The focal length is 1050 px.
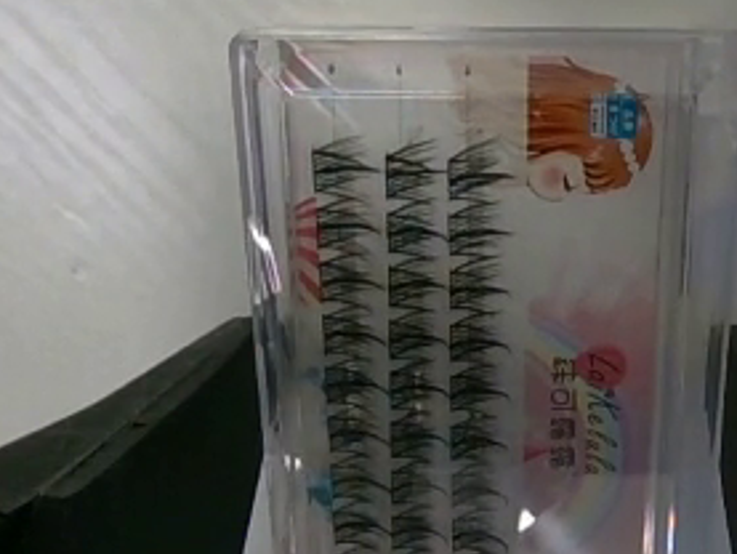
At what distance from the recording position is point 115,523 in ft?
0.325

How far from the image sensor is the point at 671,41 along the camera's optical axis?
128 millimetres

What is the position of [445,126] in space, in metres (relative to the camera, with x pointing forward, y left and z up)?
(0.135, -0.010, 0.020)

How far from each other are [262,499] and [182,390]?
1.95 inches

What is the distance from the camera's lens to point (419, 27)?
13.4 cm

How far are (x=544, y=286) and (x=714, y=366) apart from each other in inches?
1.10

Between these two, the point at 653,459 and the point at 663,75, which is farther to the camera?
the point at 653,459

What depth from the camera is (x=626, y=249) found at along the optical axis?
138 mm

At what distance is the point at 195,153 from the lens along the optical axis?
14.5cm

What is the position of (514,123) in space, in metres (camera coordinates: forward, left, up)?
(0.134, -0.019, 0.020)

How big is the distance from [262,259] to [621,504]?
63mm

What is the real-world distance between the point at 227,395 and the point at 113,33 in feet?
0.163

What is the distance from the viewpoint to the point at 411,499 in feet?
0.515

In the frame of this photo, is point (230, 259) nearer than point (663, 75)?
No

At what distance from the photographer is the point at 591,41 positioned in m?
0.130

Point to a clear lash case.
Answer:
(482, 273)

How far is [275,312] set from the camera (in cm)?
15.0
